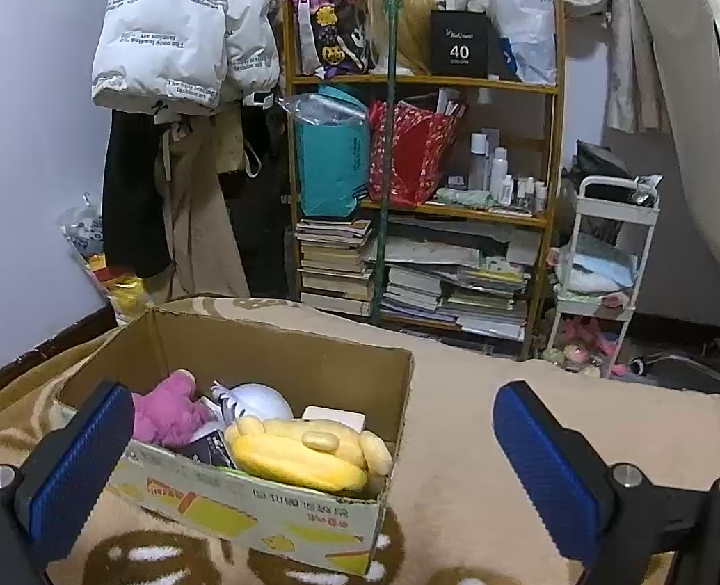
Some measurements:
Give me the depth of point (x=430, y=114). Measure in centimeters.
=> 95.0
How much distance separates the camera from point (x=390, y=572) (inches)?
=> 10.6
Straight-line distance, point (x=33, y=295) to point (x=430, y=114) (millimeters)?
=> 1208
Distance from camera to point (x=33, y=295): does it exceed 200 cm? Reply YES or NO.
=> NO
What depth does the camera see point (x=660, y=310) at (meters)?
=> 1.220
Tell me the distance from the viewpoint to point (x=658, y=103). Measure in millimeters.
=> 844
